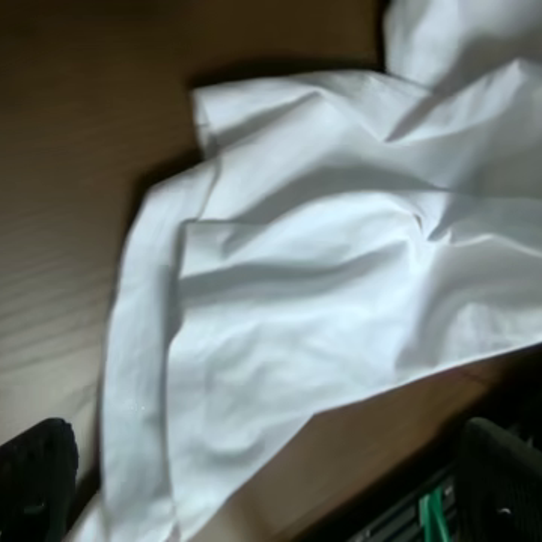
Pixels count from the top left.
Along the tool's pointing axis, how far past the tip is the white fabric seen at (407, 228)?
Around 0.211 m forward.

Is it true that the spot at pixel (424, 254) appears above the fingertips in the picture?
Yes.

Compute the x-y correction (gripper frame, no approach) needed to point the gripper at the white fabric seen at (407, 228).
It's 0.085 m to the right and 0.035 m down.

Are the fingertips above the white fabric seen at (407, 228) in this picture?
No.

